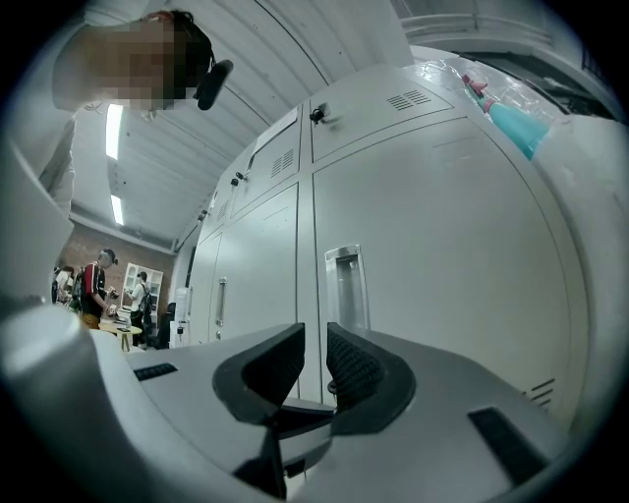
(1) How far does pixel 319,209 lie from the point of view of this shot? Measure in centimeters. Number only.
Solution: 19.8
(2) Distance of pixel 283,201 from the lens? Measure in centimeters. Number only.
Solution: 25.3
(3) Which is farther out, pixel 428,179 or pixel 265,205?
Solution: pixel 265,205
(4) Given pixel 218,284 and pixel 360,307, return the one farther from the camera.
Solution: pixel 218,284
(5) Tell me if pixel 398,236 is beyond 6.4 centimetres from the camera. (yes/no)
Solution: yes
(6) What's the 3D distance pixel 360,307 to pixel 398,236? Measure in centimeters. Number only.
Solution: 7.7
